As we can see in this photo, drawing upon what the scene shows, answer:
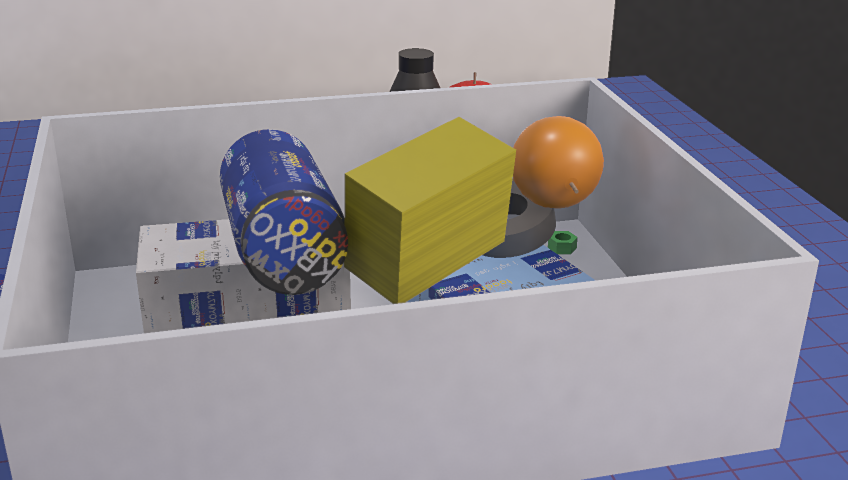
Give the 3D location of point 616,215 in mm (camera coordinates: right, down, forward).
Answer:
(141, -18, 757)

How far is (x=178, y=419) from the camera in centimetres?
47.7

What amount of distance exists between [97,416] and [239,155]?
0.204m

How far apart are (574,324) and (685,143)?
53.0 centimetres

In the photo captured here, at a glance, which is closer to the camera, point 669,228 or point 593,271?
point 669,228

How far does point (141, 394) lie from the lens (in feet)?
1.529

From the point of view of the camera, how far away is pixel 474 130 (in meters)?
0.574

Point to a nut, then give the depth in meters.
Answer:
[563, 242], 0.774 meters

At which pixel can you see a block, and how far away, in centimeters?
[427,208], 52.7 centimeters

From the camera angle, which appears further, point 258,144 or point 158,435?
point 258,144

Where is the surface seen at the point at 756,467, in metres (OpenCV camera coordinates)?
(0.183, 0.125, 0.567)

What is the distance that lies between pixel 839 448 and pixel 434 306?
26.4 cm

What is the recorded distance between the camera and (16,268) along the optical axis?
511 mm

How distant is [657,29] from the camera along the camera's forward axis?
404.9cm

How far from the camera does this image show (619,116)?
734mm

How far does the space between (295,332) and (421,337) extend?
6.0 centimetres

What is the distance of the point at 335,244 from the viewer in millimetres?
549

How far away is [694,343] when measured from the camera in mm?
532

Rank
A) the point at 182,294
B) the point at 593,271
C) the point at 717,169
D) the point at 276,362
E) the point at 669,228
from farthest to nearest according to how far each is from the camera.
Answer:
the point at 717,169
the point at 593,271
the point at 669,228
the point at 182,294
the point at 276,362
